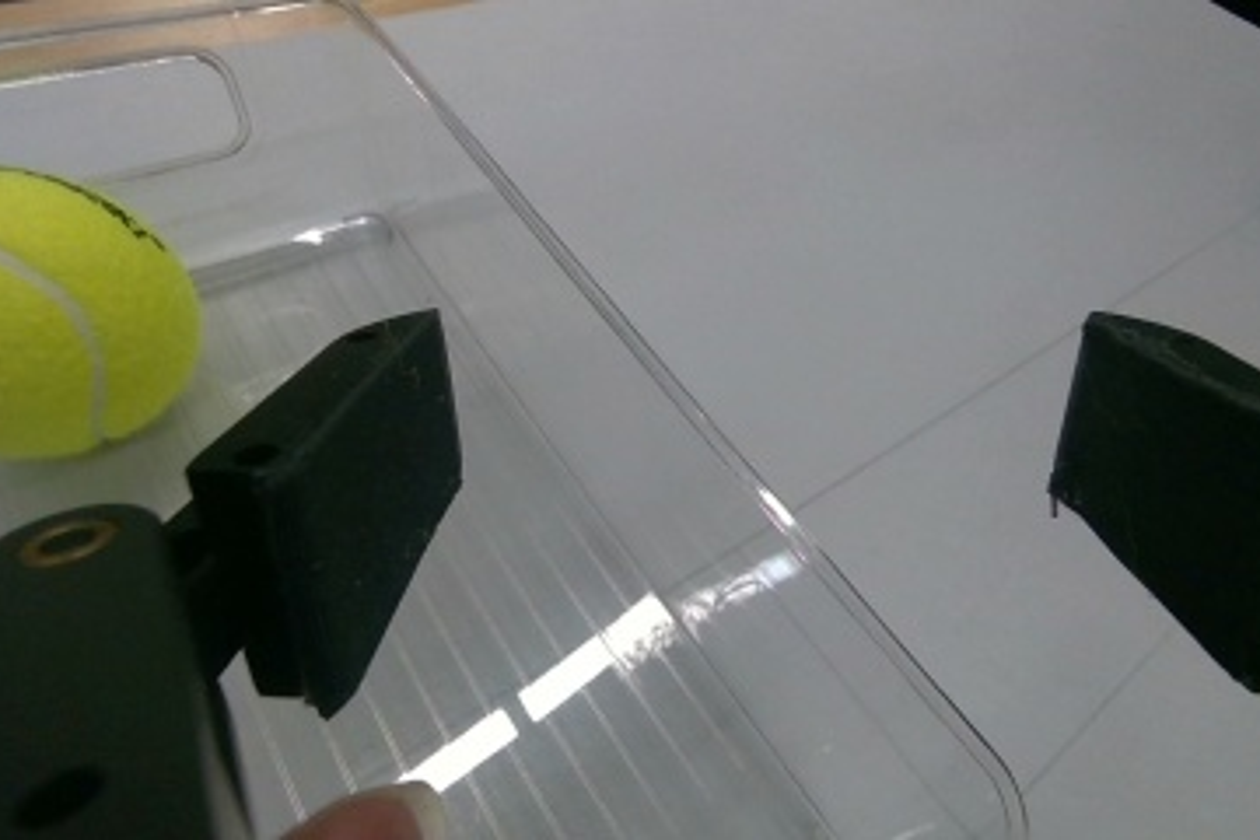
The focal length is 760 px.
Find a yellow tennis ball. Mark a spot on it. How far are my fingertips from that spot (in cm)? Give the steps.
Where the fingertips would meet: at (744, 387), depth ≈ 10.8 cm
Yellow tennis ball: at (64, 316), depth ≈ 16.2 cm
Ahead = object depth - fingertip depth = 16.2 - 10.8 = 5.4 cm
Right of the fingertips ≈ -14.3 cm
Down from the fingertips ≈ -1.8 cm
Straight-line distance = √(ahead² + right² + down²) = √(5.4² + (-14.3)² + (-1.8)²) = 15.4 cm
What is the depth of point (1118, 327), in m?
0.09
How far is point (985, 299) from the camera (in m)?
0.29
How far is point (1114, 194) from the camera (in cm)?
35.8
